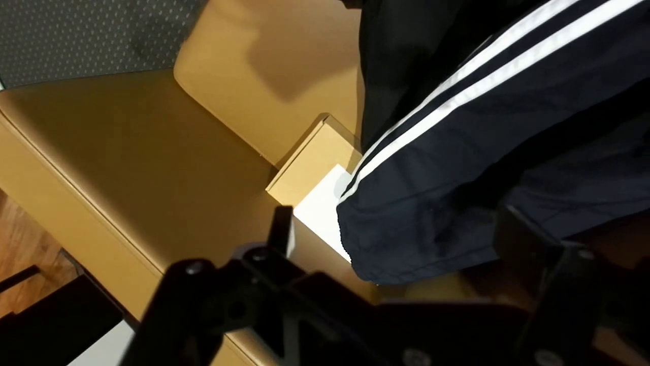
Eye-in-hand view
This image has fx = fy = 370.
the spot at column 42, row 265 camera distance (millimeters) = 1800
direct distance the spot at column 533, row 262–the flat tan carton located at column 310, row 164 (millimeters) = 393
closer: the flat tan carton located at column 310, row 164 or the spot at column 17, row 223 = flat tan carton located at column 310, row 164
lens-to-spot at column 207, row 93 distance (millimeters) = 578
the spot at column 1, row 295 observed depth (millimeters) = 2037
d_depth(the spot at column 501, row 240, the spot at column 533, row 262) (millimeters) = 24
